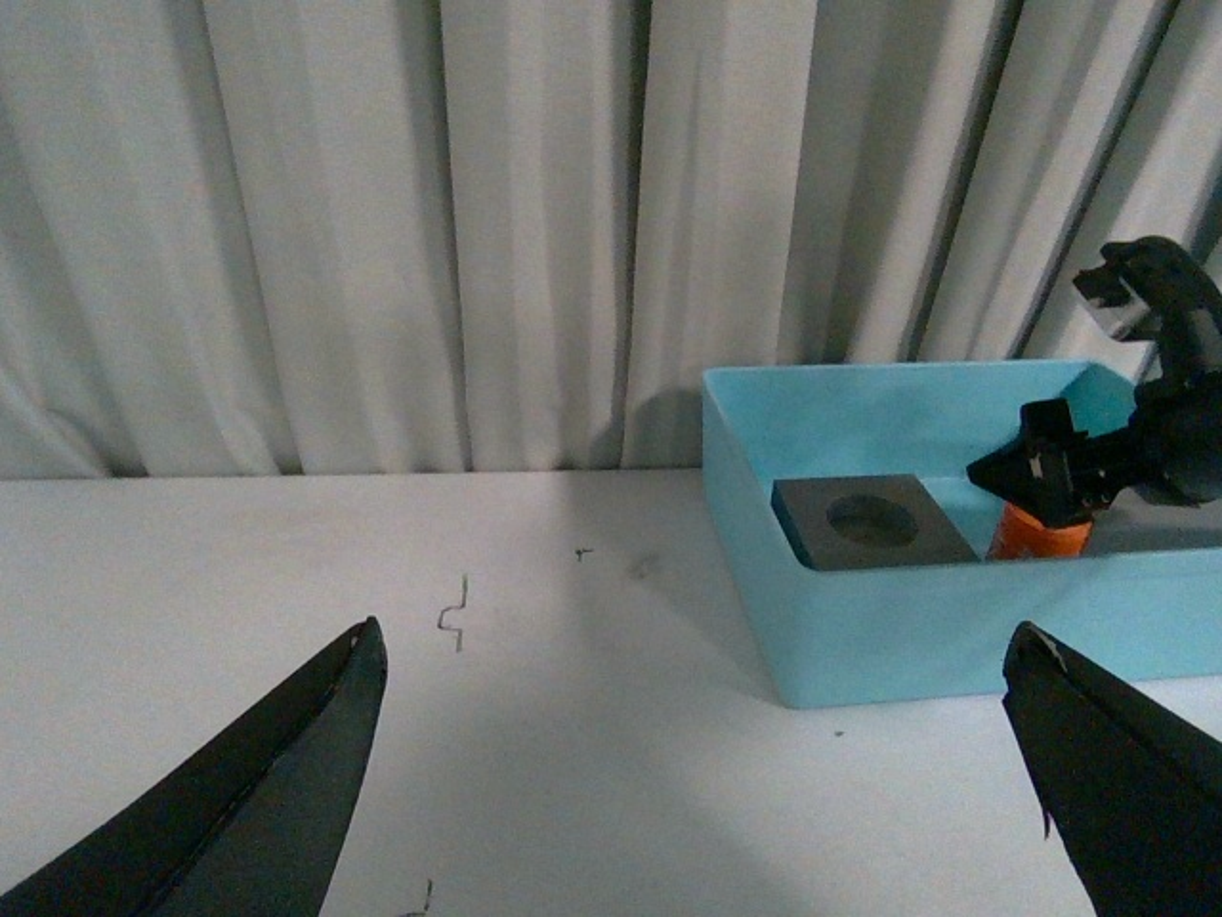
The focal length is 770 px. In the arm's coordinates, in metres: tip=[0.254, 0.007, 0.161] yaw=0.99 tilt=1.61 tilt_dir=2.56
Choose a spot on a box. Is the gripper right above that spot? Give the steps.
Box: pixel (917, 619)
Spot straight below the gripper: below the image
Gap right in the image ≈ 0.148 m
Gap up in the image ≈ 0.217 m
Image right, in the arm's axes = (cos(yaw), sin(yaw)) = (cos(0.99), sin(0.99)) = (0.549, 0.836)
Image up, in the arm's axes = (-sin(yaw), cos(yaw)) = (-0.836, 0.549)
Move = gap right × image right + gap up × image up = 0.148 × (0.549, 0.836) + 0.217 × (-0.836, 0.549) = (-0.100, 0.243) m
New position = tip + move = (0.254, 0.007) + (-0.100, 0.243) = (0.154, 0.250) m
Distance to move = √((-0.100)² + 0.243²) = 0.263 m
Lined up (within 0.02 m)? 0.263 ≥ 0.02, so no
